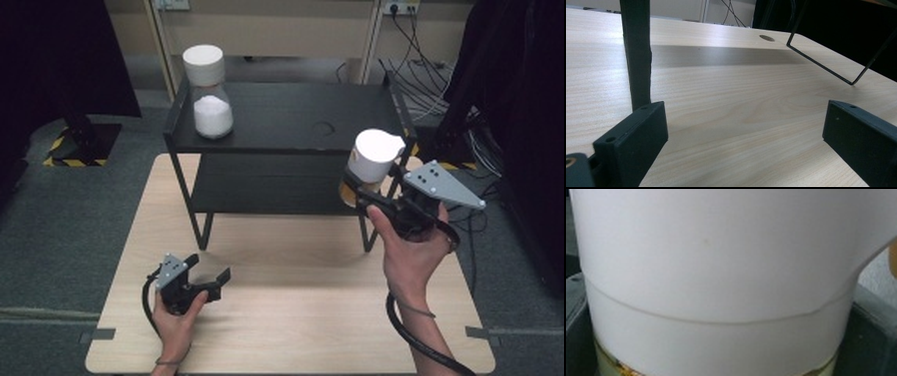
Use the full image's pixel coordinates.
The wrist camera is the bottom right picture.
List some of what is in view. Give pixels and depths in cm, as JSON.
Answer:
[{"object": "jar", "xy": [720, 276], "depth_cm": 5.0}]

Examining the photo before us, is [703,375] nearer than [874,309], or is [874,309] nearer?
[703,375]

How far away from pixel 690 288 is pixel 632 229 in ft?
0.041

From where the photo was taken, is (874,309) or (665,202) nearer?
(665,202)

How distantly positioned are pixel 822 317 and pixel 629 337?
34mm

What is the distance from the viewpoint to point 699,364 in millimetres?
58

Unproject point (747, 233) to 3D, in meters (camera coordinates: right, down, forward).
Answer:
(0.002, -0.007, 0.047)

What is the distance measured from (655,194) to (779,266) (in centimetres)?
2.1

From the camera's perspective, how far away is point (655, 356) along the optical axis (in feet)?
0.194

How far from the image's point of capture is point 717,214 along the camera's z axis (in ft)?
0.150

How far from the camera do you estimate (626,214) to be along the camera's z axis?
0.048m

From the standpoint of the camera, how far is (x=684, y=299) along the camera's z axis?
0.172ft

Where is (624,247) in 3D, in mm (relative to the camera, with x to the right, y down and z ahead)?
(-17, -5, 51)

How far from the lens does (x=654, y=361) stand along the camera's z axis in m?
0.060

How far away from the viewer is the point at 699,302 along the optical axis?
2.06 inches

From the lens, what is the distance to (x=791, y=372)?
0.064 metres

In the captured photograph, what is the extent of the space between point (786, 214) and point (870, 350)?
0.151 feet
